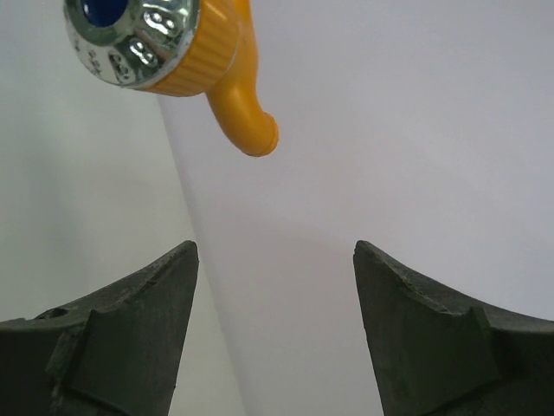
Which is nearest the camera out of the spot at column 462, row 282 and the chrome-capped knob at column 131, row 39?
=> chrome-capped knob at column 131, row 39
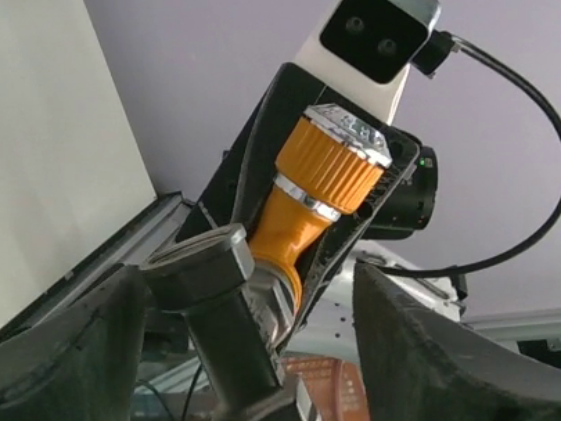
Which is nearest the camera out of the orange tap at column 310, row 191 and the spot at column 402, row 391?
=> spot at column 402, row 391
